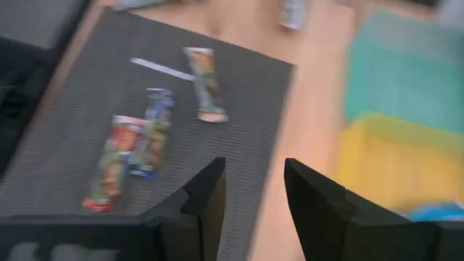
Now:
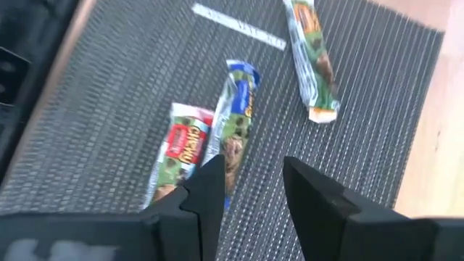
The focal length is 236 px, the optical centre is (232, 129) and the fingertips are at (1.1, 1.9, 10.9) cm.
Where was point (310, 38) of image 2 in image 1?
[206, 72]
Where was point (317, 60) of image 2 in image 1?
[209, 85]
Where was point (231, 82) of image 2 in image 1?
[153, 101]
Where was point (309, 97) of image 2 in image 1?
[203, 106]
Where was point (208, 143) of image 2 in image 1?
[141, 138]
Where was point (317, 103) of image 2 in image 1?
[208, 109]
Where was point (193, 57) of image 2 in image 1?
[132, 88]
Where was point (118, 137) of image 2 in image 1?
[81, 139]
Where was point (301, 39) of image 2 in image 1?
[198, 73]
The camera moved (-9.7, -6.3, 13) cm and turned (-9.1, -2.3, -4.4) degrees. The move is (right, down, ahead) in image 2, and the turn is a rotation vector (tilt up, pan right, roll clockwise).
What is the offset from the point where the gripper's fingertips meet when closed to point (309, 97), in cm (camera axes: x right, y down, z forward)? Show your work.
Same point in image 1: (203, 106)
Lens distortion: small
Without the rotation = (203, 106) rotated by (9.1, 2.3, 4.4) degrees = (215, 66)
Shift in x = 215 − 309 = -94 px
Pixels from centre = 215 − 232 = -17 px
Depth = (focal length × move right − pixels from centre × move ahead) ÷ shift = (236 × (-9.7) − (-17) × 13) ÷ (-94) = (-2289.2 − (-221)) ÷ (-94) = -2068.2 ÷ (-94) = 22.0 cm
Right of the camera = (x − centre x) × depth ÷ focal length = (309 − 232) × 22.0 ÷ 236 = 7.2 cm
Down from the camera = (y − centre y) × depth ÷ focal length = (97 − 129) × 22.0 ÷ 236 = -3.0 cm
Offset = (right, down, depth) − fingertips = (7.2, -3.0, 22.0) − (1.1, 1.9, 10.9) = (6.1, -4.9, 11.1) cm
Would the fingertips close on that exact spot? no
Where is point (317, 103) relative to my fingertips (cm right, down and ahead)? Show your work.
Same point in image 1: (208, 109)
Lens distortion: small
Without the rotation = (208, 109) rotated by (9.1, 2.3, 4.4) degrees = (220, 69)
Shift in x = 220 − 317 = -97 px
Pixels from centre = 220 − 232 = -12 px
Depth = (focal length × move right − pixels from centre × move ahead) ÷ shift = (236 × (-9.7) − (-12) × 13) ÷ (-97) = (-2289.2 − (-156)) ÷ (-97) = -2133.2 ÷ (-97) = 22.0 cm
Right of the camera = (x − centre x) × depth ÷ focal length = (317 − 232) × 22.0 ÷ 236 = 7.9 cm
Down from the camera = (y − centre y) × depth ÷ focal length = (103 − 129) × 22.0 ÷ 236 = -2.4 cm
Offset = (right, down, depth) − fingertips = (7.9, -2.4, 22.0) − (1.1, 1.9, 10.9) = (6.8, -4.3, 11.1) cm
Would the fingertips close on that exact spot? no
